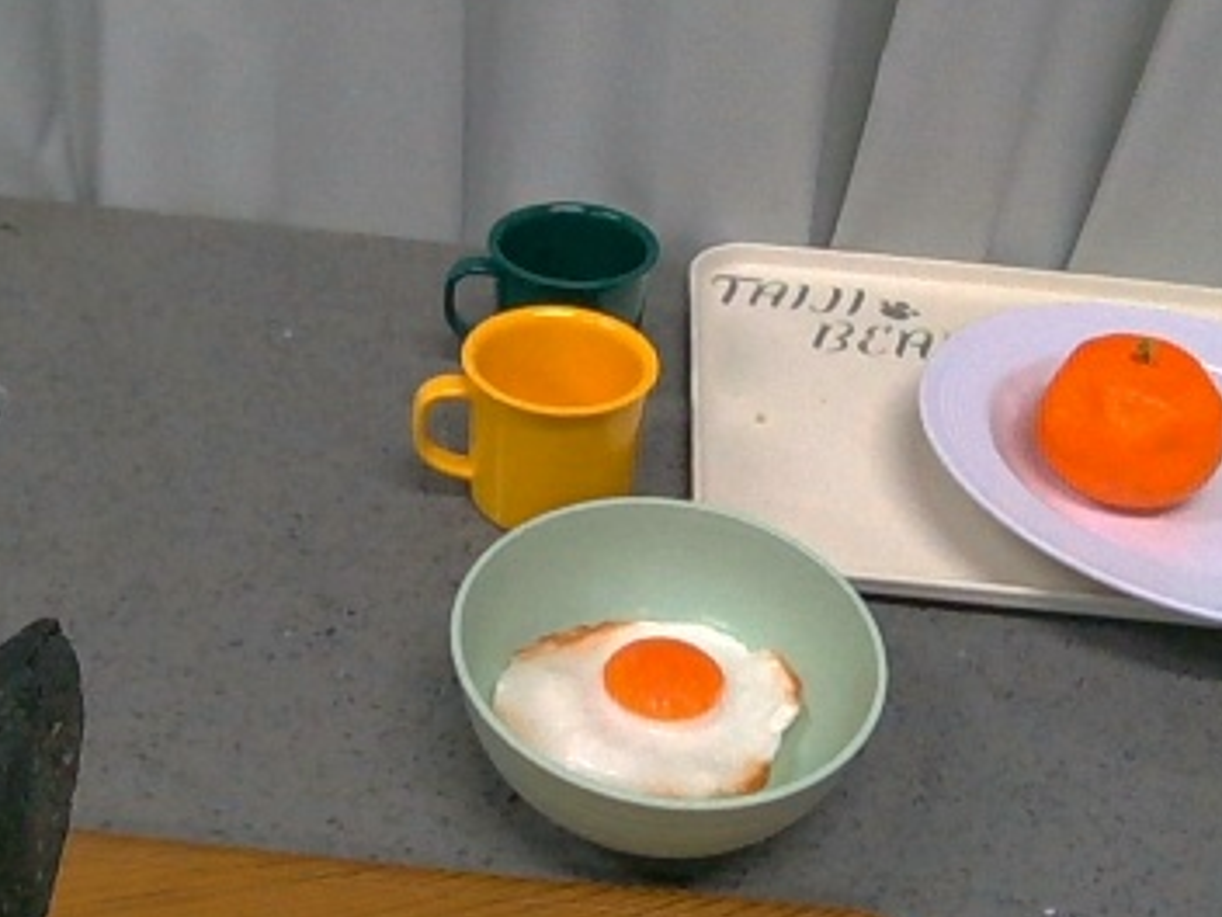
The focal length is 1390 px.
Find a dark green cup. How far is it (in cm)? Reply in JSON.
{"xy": [557, 251], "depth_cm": 64.6}
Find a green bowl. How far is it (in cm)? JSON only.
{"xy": [616, 557], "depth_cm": 48.3}
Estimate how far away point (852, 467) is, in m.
0.606
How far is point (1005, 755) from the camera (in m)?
0.472
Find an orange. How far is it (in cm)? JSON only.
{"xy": [1133, 418], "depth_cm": 55.0}
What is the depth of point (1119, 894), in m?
0.424
